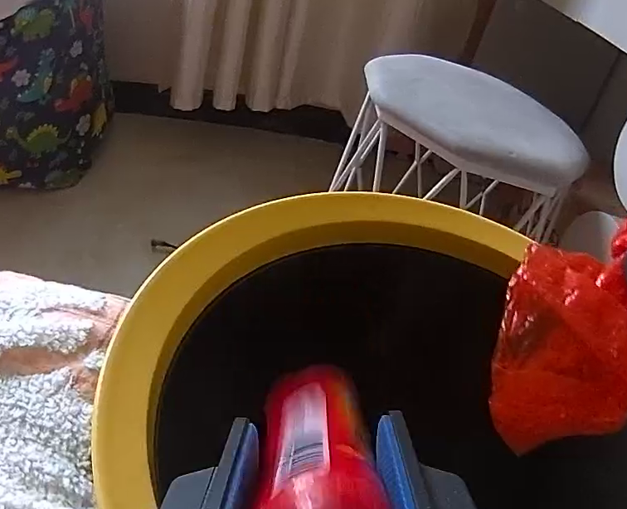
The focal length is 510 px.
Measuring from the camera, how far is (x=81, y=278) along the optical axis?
862mm

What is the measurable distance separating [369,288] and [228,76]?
96.8 centimetres

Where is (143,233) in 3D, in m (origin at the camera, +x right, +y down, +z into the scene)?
(-0.337, -0.047, 0.977)

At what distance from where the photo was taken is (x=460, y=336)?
0.938 feet

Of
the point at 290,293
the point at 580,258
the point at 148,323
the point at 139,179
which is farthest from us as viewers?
the point at 139,179

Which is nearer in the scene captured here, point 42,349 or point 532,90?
point 42,349

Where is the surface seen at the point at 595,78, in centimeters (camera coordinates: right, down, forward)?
(75.0, -49.4, 116.7)

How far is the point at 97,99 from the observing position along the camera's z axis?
3.382ft

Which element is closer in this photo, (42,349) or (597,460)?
(42,349)

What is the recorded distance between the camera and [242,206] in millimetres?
1102

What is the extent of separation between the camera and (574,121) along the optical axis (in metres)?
1.254

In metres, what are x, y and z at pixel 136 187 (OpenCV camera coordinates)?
(-0.387, -0.153, 1.075)

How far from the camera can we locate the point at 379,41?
43.62 inches

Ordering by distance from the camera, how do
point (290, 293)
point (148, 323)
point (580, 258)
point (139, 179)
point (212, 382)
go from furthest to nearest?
point (139, 179), point (290, 293), point (212, 382), point (148, 323), point (580, 258)

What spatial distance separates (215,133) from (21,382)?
1.190 metres

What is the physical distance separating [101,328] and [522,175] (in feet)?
1.739

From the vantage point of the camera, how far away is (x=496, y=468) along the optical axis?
11.28 inches

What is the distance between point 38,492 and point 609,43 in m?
0.832

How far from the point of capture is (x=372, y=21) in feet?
3.560

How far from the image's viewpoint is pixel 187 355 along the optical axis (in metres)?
0.193

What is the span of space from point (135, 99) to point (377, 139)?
829mm

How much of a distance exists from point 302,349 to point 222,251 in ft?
0.267

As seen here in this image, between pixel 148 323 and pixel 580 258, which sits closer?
pixel 580 258
